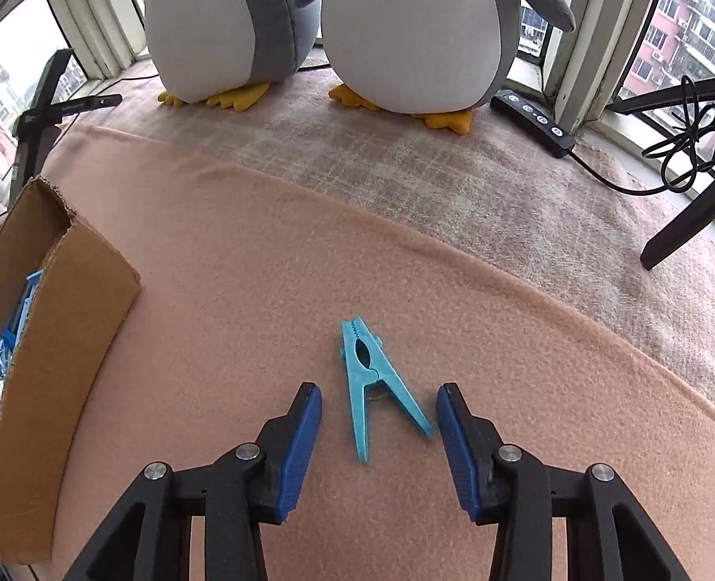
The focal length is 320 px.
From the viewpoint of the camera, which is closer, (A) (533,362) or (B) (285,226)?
(A) (533,362)

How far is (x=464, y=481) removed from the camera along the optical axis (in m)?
0.071

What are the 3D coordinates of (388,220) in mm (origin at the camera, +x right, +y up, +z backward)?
(15, 34, -153)

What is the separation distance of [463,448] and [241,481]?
59 millimetres

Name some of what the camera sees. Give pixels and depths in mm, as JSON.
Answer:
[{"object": "teal plastic clothespin", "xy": [369, 374], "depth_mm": 117}, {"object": "pink blanket", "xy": [533, 342], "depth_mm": 123}]

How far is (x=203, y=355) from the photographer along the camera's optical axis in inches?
5.44

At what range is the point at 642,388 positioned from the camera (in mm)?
105

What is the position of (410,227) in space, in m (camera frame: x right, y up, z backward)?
(0.025, 0.030, -0.150)

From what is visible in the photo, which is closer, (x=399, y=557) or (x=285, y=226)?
(x=399, y=557)

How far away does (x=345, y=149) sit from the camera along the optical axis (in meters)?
0.176

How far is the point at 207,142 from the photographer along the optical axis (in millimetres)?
200

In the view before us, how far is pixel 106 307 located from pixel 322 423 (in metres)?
0.128

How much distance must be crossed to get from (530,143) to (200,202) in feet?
0.682

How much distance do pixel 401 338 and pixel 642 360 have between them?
126 millimetres

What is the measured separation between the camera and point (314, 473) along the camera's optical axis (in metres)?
0.114

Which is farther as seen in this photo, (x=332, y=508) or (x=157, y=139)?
(x=157, y=139)

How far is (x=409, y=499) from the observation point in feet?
0.348

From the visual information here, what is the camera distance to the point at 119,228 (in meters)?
0.181
